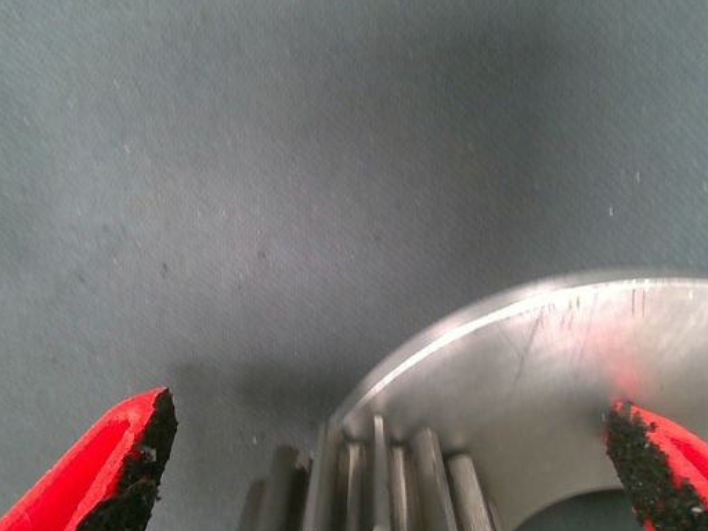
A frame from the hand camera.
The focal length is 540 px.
> how far is point (376,206) from point (350,340) in real life
A) 7 millimetres
B) 27 millimetres
C) 55 millimetres
D) 14 millimetres
B
> Estimate how far from the lens point (50,6) is.
A) 92 millimetres
B) 13 millimetres
C) 25 millimetres
D) 48 millimetres
A
> Camera distance of the plate located at (582,367)?
A) 55 millimetres
B) 99 millimetres
C) 31 millimetres
B
> Tell me if point (350,340) is nearer to the camera than 53 millimetres.
A) Yes
B) No
B
